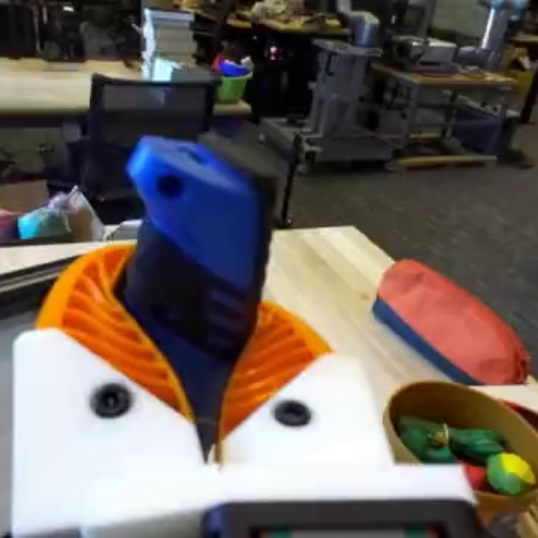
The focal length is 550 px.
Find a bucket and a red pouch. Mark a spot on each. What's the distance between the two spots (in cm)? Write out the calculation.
Bucket: pixel (422, 395), depth ≈ 54.8 cm
Red pouch: pixel (452, 320), depth ≈ 71.2 cm
Offset across the image ≈ 11.9 cm
Depth offset = 71.2 − 54.8 = 16.4 cm
Straight-line distance = √(offset across the image² + depth offset²) = √(11.9² + 16.4²) = 20.3 cm
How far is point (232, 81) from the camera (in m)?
2.521
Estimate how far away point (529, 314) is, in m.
2.619
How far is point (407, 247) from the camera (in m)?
3.131
